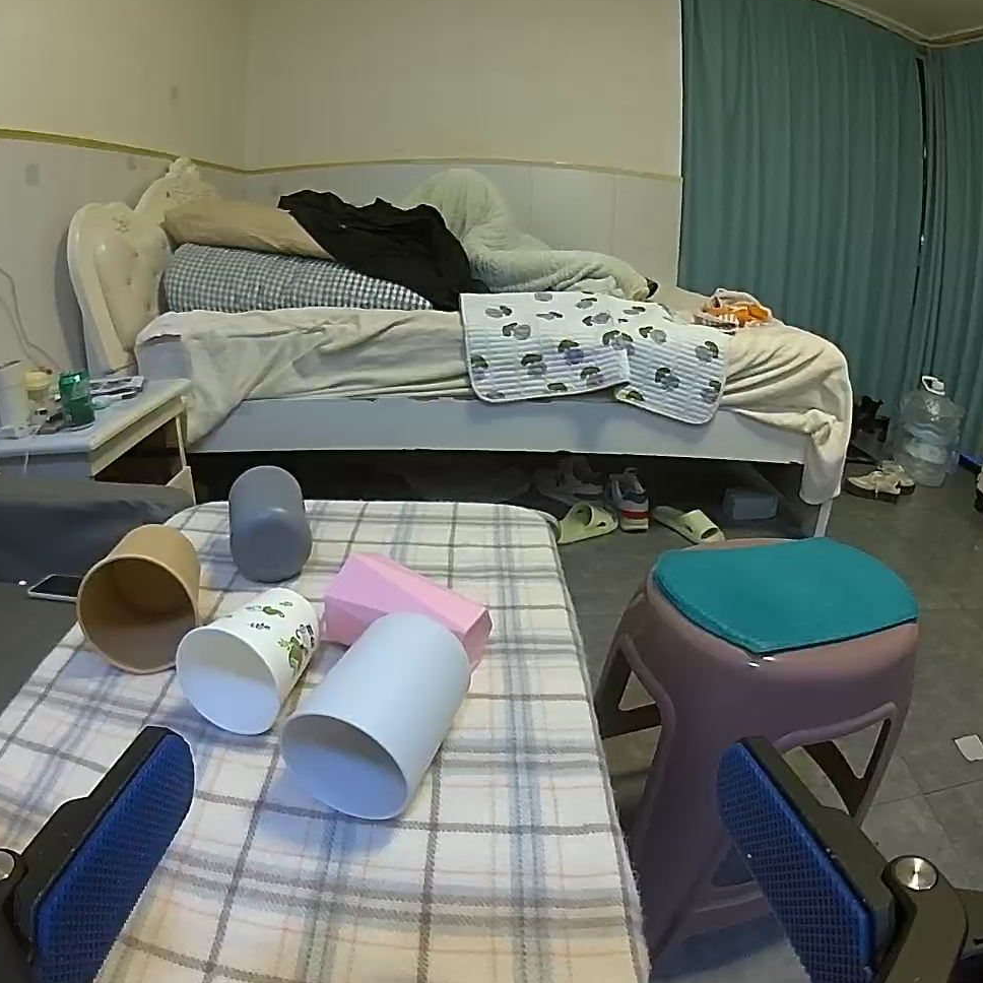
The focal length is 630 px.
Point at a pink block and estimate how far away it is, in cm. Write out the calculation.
Location: (371, 588)
Opposite edges: (325, 592), (491, 623)
Apparent span = sqrt((491 - 325)**2 + (623 - 592)**2) = 169 px
Physical span ~ 10.7 cm
Distance = focal length * physical span / apparent span = 630 * 10.7 / 169 = 39.9 cm
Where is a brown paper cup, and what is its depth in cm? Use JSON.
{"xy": [140, 592], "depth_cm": 44.7}
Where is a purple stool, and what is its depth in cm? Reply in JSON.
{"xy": [715, 694], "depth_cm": 51.3}
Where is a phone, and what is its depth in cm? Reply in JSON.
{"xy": [55, 588], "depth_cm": 83.2}
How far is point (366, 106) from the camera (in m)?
2.341
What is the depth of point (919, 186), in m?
2.335
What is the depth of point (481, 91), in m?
2.317
